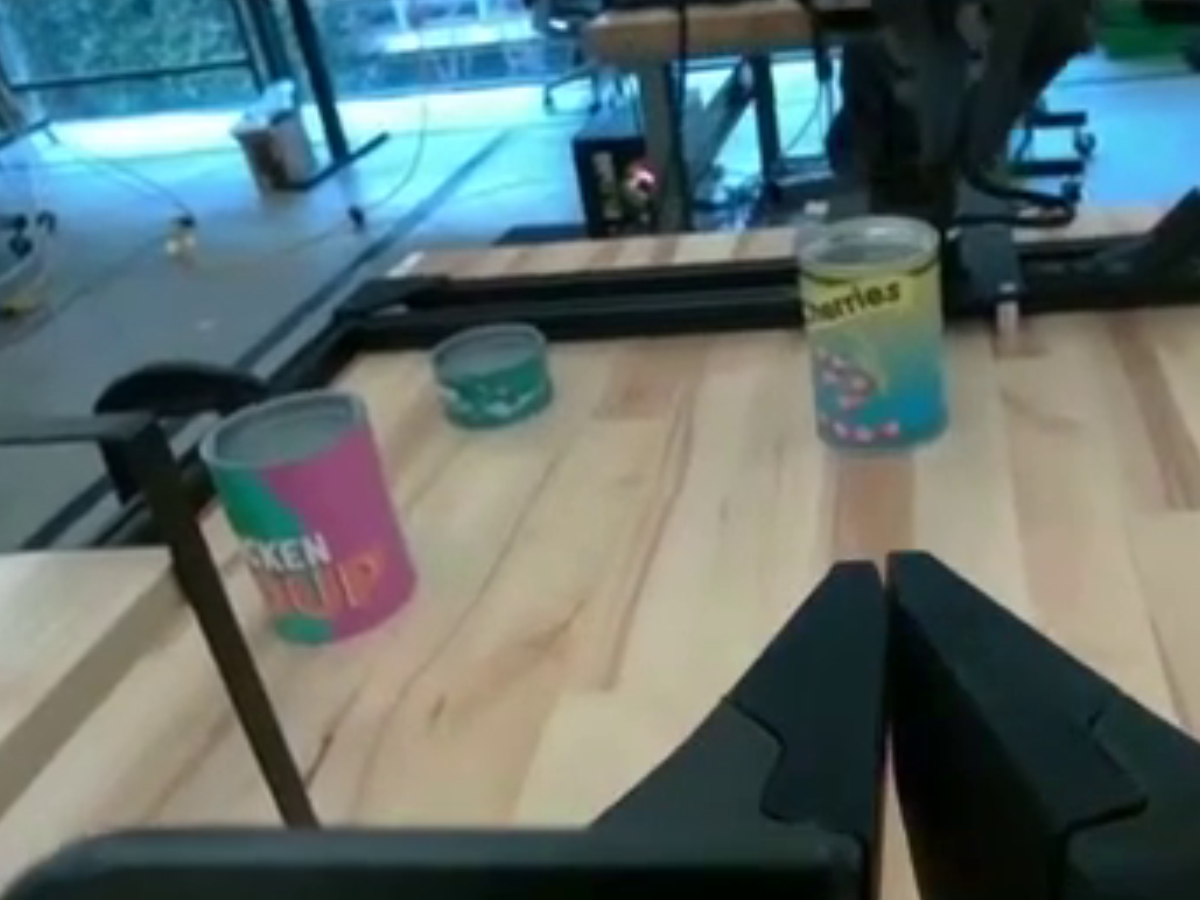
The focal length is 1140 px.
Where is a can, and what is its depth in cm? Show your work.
Position in the image: (872, 302)
Edges: (867, 218), (877, 449)
Apparent size = √((877 − 867)² + (449 − 218)²) = 231 px
Real size ≈ 11.1 cm
Distance = focal length × real size / apparent size = 1140 × 11.1 / 231 = 54.8 cm
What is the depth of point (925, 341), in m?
0.540
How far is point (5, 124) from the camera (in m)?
4.607
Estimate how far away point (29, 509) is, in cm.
229.2
